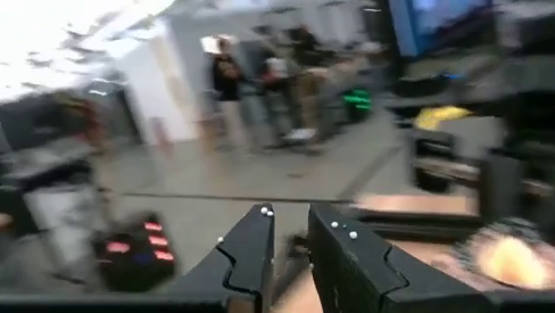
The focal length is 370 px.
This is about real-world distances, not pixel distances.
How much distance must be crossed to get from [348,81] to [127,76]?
3146 mm

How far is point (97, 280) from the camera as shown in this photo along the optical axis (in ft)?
7.869

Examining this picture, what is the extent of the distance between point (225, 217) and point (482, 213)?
9.958ft

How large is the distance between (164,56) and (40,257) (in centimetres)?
348.8

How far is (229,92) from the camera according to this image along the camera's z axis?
4.665m

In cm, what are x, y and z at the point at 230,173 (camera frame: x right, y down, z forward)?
(-59.0, 20.9, 453.2)

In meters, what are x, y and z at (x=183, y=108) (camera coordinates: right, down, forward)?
(-1.445, -0.733, 5.551)

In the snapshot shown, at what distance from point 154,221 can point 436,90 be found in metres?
1.955

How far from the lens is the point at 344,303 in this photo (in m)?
0.077

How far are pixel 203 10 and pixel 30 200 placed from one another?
12.186 ft

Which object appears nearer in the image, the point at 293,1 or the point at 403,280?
the point at 403,280

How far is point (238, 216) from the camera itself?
10.398 ft

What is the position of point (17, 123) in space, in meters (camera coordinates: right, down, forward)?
(-1.616, -0.204, 2.162)

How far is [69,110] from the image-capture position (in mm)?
2350

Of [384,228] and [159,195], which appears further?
[159,195]

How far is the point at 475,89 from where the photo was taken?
39.29 inches

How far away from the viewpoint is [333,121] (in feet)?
16.394

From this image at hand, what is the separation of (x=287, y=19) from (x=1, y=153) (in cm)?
394.5

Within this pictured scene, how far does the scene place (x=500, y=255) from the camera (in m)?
0.229

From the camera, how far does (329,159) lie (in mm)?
3953

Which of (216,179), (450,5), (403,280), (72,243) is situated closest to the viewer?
(403,280)

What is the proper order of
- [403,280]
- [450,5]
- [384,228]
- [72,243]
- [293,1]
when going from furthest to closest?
[293,1] → [72,243] → [450,5] → [384,228] → [403,280]

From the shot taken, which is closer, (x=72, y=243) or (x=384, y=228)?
(x=384, y=228)
